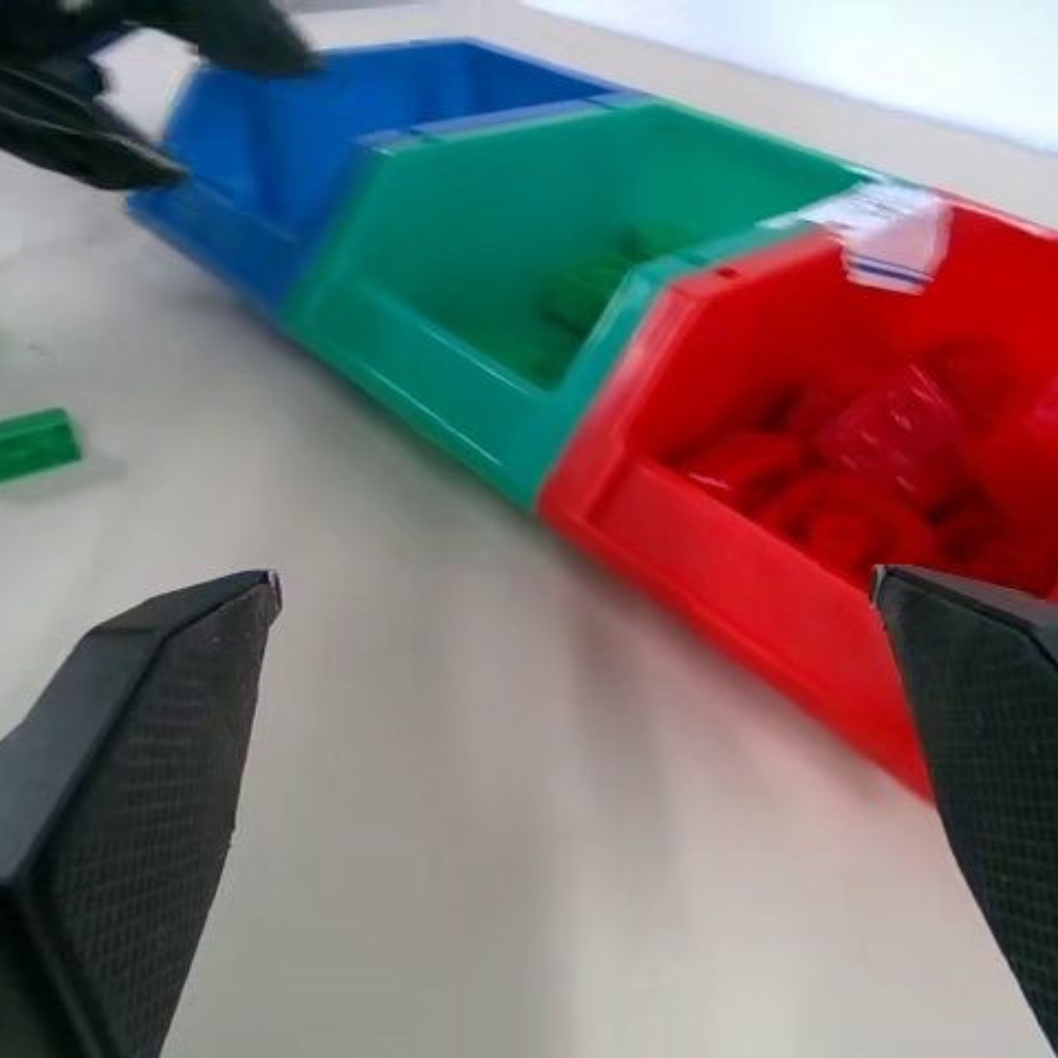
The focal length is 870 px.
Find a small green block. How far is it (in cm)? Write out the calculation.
Location: (34, 441)
Edge pixels: (8, 419), (24, 474)
Span in pixels = √((24 - 8)² + (474 - 419)²) = 57 px
True span ≈ 1.7 cm
Distance = focal length · true span / span in pixels = 870 · 1.7 / 57 = 25.9 cm
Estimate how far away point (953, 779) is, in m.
0.09
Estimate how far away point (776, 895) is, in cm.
17.2
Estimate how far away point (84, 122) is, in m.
0.27
